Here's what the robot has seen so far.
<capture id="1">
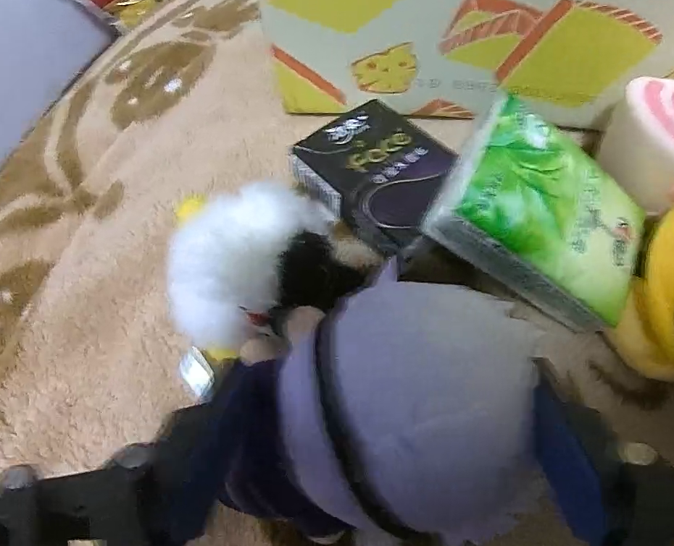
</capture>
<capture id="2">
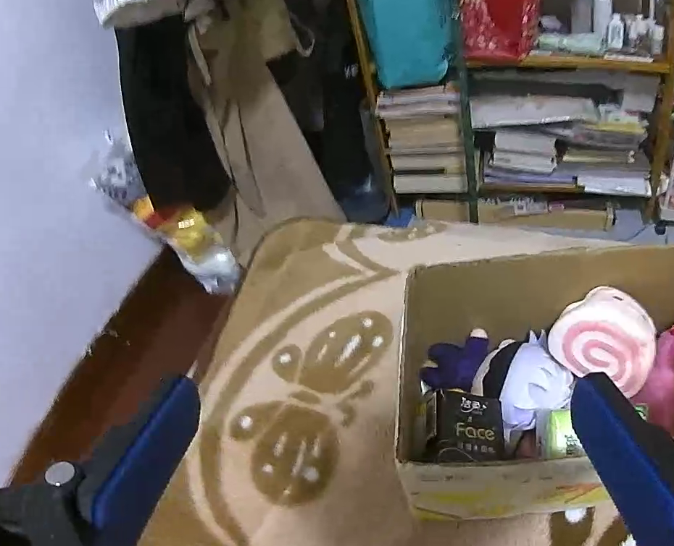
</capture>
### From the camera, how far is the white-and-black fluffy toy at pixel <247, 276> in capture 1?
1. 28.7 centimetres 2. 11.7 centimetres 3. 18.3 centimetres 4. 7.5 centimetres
2

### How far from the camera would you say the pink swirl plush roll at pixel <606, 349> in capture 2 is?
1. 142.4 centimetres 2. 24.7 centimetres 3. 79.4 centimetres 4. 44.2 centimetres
2

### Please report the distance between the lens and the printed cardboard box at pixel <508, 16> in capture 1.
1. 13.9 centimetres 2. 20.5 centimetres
1

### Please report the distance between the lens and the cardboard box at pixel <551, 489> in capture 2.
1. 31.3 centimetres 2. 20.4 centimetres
2

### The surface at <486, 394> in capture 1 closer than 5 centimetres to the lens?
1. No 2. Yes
1

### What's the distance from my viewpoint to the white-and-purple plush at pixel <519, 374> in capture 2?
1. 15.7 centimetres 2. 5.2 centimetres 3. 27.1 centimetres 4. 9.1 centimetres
3

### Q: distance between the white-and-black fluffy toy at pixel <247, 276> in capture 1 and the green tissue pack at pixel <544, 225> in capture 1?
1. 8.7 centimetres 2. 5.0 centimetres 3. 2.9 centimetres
1

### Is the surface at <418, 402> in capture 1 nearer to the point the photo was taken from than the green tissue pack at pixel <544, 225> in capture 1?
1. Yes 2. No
1

